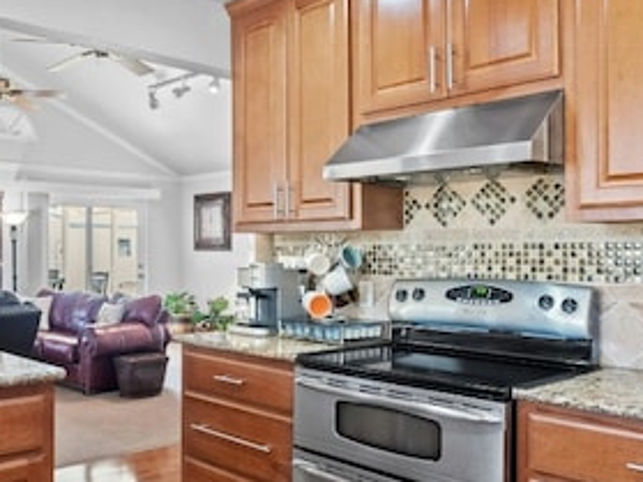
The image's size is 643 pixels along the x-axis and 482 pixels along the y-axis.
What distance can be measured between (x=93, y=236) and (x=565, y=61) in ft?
28.2

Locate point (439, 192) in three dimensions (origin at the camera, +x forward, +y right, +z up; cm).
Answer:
(300, 45, 19)

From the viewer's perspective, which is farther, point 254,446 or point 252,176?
point 252,176

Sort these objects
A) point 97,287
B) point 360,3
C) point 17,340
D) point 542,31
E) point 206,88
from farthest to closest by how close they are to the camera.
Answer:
point 97,287 > point 206,88 > point 17,340 > point 360,3 > point 542,31

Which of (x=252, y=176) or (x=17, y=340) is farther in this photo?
(x=17, y=340)

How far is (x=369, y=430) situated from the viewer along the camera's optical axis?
2.28 meters

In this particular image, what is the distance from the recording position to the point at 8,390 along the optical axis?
1.84 metres

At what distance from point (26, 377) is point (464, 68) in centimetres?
176

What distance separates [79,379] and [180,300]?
379 centimetres

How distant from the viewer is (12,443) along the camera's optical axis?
6.02 ft

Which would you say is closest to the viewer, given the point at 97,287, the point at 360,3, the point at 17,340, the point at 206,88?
the point at 360,3

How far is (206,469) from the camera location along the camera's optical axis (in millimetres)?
2892

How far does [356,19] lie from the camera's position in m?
2.90

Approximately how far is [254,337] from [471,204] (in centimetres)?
101

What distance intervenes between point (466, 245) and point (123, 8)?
1.72 m

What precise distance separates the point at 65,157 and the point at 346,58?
7341 mm

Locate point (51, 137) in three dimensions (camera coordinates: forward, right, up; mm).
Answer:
(9154, -3602, 1392)

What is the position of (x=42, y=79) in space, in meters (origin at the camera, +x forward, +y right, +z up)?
(9.05, -3.68, 2.13)

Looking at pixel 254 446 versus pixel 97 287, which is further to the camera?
pixel 97 287

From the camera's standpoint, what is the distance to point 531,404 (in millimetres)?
2019

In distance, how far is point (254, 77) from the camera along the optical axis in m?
3.25

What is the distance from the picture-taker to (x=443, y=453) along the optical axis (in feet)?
6.91

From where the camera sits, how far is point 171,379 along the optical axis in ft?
22.2
